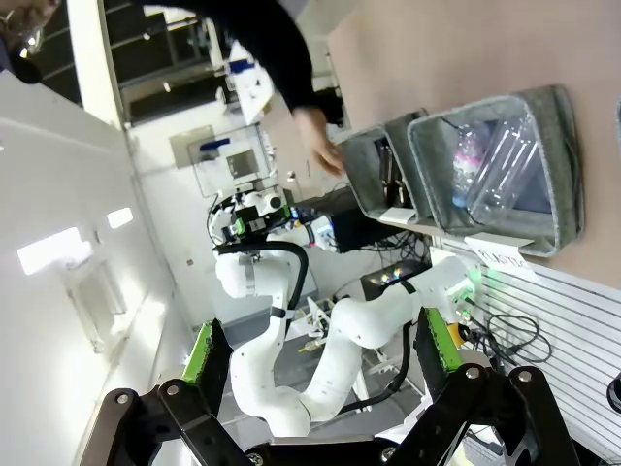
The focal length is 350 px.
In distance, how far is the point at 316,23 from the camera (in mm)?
2700

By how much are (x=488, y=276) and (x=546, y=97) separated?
1.967 feet

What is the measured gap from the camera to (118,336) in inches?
106.99

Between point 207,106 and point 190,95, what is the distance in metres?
0.359

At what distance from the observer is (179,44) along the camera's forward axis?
16.872ft

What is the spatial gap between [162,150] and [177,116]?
2.070 feet

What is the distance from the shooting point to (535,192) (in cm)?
46.4

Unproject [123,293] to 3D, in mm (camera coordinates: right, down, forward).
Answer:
(-1966, 561, 3236)

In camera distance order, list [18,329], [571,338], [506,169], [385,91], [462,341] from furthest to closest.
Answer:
[18,329], [462,341], [385,91], [571,338], [506,169]

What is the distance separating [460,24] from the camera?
47.7 centimetres

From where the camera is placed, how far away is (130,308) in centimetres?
326.4

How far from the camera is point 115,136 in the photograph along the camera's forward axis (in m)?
4.816

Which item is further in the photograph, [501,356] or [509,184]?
[501,356]

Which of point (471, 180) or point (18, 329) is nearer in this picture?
point (471, 180)

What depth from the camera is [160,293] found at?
182.28 inches

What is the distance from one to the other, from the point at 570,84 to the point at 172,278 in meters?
6.031

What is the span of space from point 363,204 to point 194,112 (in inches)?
215.19

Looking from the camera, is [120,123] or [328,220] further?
[120,123]

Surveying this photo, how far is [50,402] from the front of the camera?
1.397 metres

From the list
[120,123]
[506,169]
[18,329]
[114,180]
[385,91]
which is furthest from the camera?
[120,123]

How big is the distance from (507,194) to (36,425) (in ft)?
6.881

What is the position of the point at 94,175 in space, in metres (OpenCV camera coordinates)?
(-2.532, -0.733, 3.465)

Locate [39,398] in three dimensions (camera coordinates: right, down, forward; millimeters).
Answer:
(-1454, 841, 1312)
